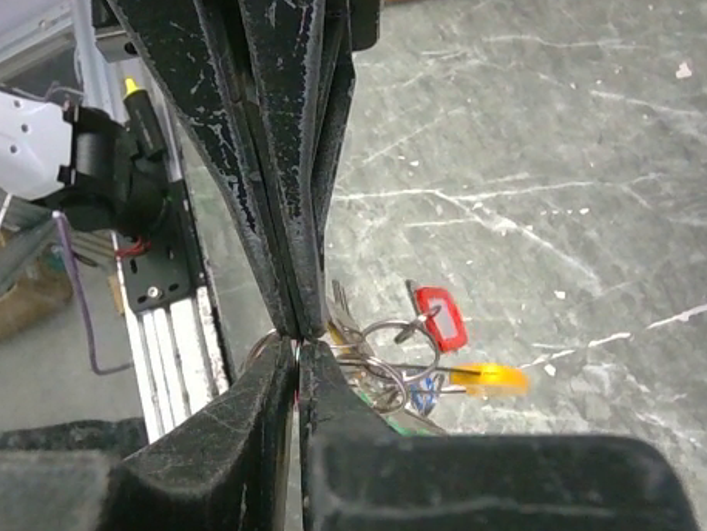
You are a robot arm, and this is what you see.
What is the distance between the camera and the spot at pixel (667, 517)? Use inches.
Around 1.3 in.

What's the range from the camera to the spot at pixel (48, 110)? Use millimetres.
Around 434 mm.

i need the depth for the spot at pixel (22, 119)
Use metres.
Around 0.414 m.

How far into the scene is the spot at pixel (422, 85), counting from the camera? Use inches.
Around 21.7 in.

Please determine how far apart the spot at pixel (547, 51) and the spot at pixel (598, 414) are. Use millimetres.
Around 302 mm.

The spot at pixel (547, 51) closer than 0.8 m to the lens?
Yep.

